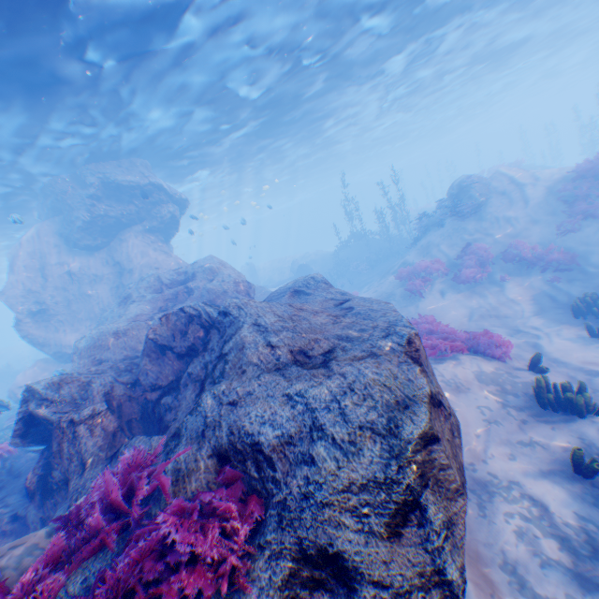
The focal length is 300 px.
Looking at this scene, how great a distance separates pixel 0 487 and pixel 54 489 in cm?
419

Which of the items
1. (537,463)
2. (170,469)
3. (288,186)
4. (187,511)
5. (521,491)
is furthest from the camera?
(288,186)

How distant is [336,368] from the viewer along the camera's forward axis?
402 centimetres

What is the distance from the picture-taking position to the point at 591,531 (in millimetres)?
4047

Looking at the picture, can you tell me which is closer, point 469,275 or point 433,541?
point 433,541

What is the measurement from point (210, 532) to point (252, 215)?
238 ft

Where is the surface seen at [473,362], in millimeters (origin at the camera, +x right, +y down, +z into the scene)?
(4529, 1648, 7812)

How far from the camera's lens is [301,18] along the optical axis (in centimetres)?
1192

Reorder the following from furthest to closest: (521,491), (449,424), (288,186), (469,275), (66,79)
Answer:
(288,186)
(469,275)
(66,79)
(521,491)
(449,424)

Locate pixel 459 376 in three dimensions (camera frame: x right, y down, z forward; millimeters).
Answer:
(3940, 1906, 7395)

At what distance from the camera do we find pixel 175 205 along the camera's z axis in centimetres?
2002

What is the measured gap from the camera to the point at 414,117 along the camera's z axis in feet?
113

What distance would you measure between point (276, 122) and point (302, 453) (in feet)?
75.7

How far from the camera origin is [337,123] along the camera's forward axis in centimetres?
2634

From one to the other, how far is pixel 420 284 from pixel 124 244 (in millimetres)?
17073

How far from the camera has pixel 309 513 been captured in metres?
2.81

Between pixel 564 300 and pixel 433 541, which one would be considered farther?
pixel 564 300

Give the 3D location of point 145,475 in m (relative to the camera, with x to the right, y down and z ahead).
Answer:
(-1.86, 2.14, 3.63)

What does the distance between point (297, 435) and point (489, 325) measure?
11049 mm

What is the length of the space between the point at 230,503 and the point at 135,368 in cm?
560

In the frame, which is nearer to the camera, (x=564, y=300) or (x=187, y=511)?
(x=187, y=511)

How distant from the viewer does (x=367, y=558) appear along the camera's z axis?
2561 millimetres
